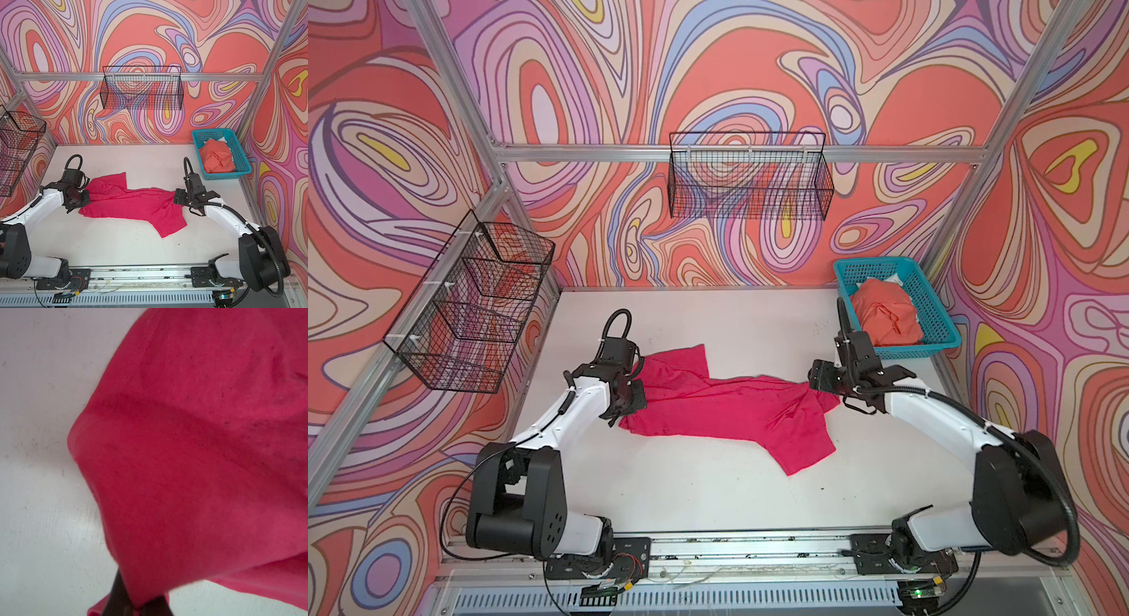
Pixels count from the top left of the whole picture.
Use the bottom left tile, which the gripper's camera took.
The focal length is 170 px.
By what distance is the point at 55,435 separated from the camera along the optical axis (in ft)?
0.446

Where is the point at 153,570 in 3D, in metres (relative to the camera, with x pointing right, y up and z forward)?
(-0.001, -0.048, 0.082)

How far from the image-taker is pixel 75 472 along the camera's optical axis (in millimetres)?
143

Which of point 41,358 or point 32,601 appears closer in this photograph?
point 41,358

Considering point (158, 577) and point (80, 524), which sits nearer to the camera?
point (158, 577)

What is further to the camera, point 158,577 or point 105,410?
point 105,410

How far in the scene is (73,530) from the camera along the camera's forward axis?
15.1 cm

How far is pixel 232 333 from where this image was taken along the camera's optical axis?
13.2cm

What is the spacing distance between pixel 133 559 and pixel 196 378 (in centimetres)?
12.5

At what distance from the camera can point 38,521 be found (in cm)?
14.5

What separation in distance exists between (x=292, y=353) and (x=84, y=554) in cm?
23.0

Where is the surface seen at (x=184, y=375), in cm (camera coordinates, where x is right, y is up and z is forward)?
(2.3, 6.3, 13.6)

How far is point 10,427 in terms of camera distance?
130 mm

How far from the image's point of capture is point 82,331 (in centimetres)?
12.8

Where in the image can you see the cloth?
(220, 467)

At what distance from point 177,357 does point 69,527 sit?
162 mm

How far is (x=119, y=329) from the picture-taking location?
0.131 meters

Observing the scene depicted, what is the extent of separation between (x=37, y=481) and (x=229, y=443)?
0.541 feet
